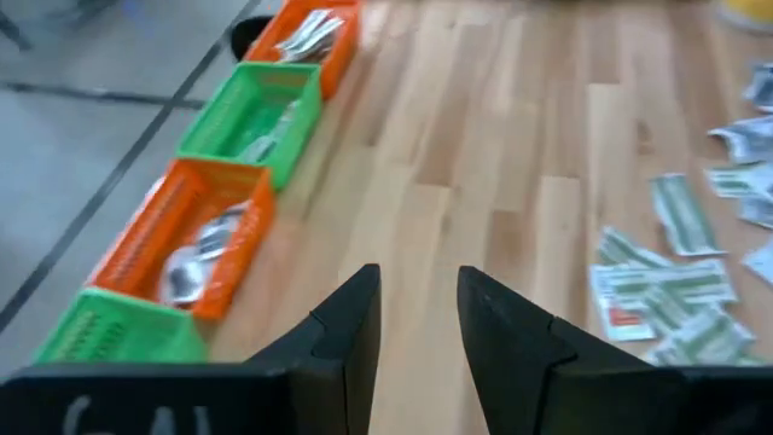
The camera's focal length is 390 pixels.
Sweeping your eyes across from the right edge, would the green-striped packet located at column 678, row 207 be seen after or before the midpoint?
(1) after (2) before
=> 2
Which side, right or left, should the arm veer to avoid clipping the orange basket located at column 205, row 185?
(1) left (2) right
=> 2
